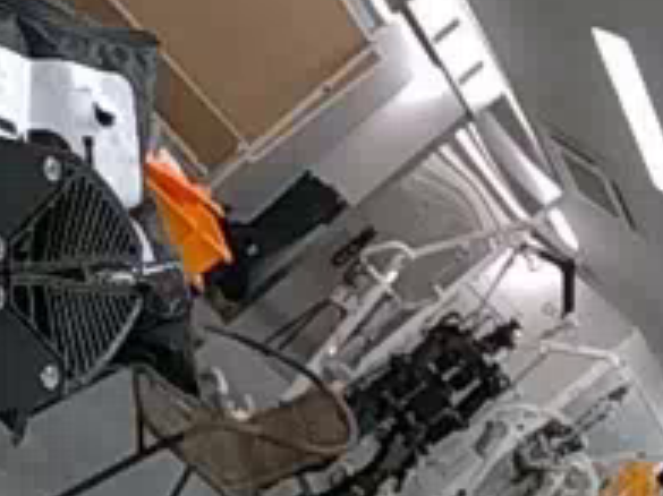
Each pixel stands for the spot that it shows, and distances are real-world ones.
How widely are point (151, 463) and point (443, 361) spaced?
124.8 cm

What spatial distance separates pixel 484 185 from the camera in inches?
230.07

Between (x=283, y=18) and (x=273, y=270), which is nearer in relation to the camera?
(x=283, y=18)

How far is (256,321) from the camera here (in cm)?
544.7

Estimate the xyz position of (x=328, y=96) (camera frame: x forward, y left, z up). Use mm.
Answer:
(4136, 12, 840)

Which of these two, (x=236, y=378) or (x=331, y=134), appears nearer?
(x=236, y=378)

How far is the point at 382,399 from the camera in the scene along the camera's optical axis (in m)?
3.128

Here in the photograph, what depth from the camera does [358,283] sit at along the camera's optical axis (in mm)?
3876

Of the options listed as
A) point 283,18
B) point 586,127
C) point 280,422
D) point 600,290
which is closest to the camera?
point 280,422

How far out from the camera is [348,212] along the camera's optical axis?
18.002ft

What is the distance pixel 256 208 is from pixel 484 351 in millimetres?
3028

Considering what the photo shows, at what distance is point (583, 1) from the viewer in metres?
3.812

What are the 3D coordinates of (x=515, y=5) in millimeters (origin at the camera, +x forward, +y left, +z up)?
(4502, -1130, 1490)

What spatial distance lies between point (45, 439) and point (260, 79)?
7.359ft

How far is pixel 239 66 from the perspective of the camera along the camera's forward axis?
150.78 inches

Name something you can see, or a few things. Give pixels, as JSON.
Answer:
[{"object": "packet", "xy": [45, 90]}]

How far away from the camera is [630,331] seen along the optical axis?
665.8 centimetres

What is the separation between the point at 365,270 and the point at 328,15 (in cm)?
133.9
